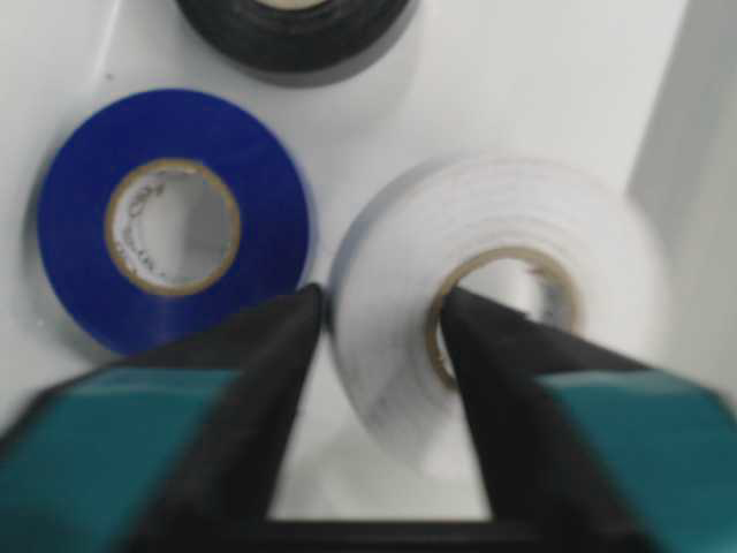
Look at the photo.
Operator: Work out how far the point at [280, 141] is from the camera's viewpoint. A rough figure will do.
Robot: around 20 centimeters
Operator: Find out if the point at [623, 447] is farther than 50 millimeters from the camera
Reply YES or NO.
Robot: YES
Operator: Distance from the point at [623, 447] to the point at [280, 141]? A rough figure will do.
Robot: around 13 centimeters
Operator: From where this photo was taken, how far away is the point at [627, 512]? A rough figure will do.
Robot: around 9 centimeters
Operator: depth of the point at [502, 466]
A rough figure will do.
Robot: around 12 centimeters
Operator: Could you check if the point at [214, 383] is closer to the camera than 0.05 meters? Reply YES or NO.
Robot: NO
